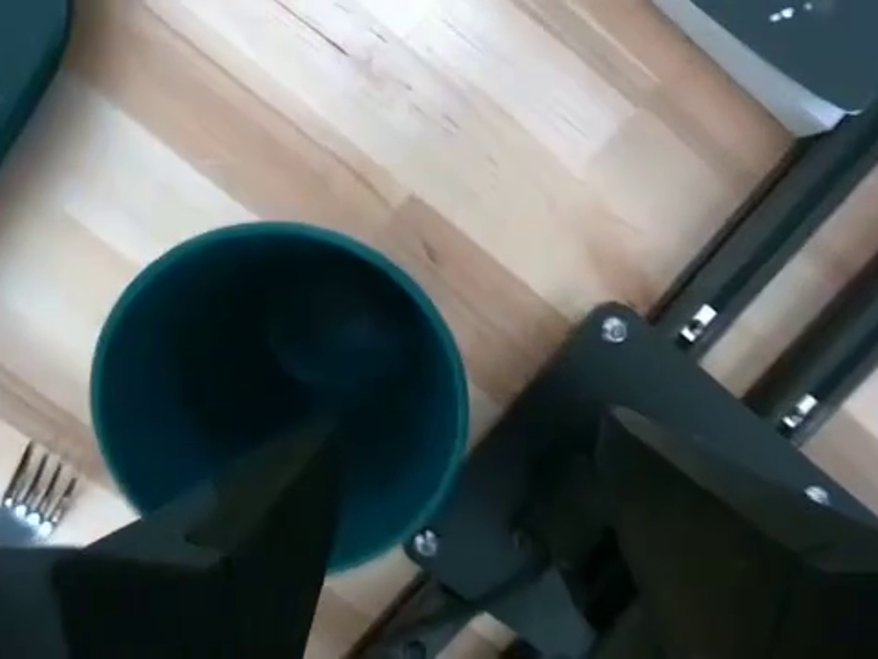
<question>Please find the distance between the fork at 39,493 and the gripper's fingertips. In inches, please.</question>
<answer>The gap is 9.0 inches.</answer>
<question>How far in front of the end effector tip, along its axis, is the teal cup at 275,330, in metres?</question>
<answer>Approximately 0.119 metres.</answer>
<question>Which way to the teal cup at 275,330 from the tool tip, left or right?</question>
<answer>Left, as far as I can tell.</answer>
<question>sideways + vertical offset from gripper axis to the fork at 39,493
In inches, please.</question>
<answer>To center the fork at 39,493 on the tool axis, the gripper moves 6.7 inches to the left and 3.8 inches down.</answer>
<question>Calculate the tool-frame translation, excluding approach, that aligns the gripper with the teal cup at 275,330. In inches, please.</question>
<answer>The gripper should go 2.5 inches to the left and 1.0 inches down.</answer>
